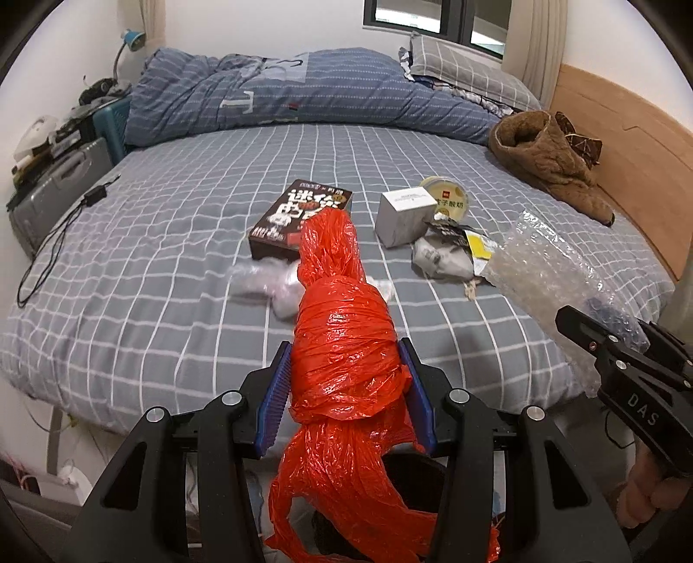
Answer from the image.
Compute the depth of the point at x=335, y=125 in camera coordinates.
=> ~32.6 inches
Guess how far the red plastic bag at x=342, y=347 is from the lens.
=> ~4.0 inches
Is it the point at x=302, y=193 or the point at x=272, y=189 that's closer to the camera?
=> The point at x=302, y=193
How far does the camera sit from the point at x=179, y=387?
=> ~8.3 inches
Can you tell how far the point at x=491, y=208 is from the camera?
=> ~18.8 inches
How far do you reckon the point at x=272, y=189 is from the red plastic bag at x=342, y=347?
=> ~17.0 inches
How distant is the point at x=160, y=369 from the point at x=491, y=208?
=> ~24.2 inches
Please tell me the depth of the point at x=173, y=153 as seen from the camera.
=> ~25.9 inches
